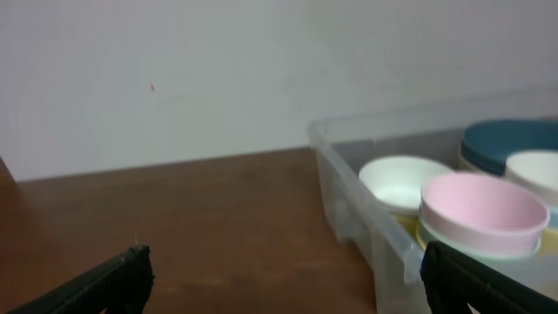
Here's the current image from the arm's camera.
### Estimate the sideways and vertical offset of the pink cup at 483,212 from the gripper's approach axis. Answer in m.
0.155 right / 0.059 down

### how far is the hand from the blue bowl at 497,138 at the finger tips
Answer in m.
0.401

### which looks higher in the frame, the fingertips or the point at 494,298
the fingertips

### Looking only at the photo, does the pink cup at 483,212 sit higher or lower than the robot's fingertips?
higher

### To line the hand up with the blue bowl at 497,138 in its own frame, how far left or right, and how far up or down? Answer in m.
0.286 right / 0.068 down

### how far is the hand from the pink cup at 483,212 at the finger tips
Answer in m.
0.196

